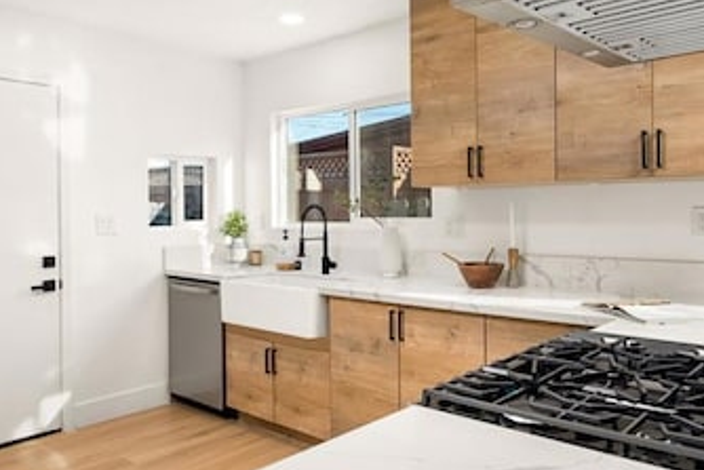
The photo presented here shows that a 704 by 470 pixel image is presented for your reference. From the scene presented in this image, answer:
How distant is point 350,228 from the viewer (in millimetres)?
4006

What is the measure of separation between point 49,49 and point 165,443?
2.33 m

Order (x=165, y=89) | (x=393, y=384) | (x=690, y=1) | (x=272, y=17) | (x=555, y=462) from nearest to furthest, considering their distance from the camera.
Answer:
(x=555, y=462), (x=690, y=1), (x=393, y=384), (x=272, y=17), (x=165, y=89)

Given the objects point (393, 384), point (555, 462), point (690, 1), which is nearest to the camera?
point (555, 462)

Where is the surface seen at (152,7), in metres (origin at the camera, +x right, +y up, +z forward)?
(-1.07, 1.23, 3.48)

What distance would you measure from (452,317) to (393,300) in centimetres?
31

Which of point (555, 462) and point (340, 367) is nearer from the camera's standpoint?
point (555, 462)

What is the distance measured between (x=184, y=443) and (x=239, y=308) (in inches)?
31.0

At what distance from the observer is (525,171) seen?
2758 millimetres

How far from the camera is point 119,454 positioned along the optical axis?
347cm

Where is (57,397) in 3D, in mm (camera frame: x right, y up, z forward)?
(-1687, -930, 3818)

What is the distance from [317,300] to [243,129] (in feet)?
6.38

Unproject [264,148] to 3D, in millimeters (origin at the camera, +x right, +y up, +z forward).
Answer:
(-612, 617, 4550)

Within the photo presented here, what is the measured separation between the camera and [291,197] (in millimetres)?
4516

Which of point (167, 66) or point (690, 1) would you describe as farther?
point (167, 66)

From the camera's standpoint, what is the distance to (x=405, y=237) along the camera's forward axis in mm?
3690

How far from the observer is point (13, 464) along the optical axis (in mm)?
3387

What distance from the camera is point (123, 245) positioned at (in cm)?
409

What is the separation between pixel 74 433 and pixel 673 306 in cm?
328

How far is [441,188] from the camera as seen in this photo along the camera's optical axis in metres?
3.45

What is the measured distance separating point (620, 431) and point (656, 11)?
911 mm

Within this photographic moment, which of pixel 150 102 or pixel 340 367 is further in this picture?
pixel 150 102

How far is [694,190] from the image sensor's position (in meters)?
2.60
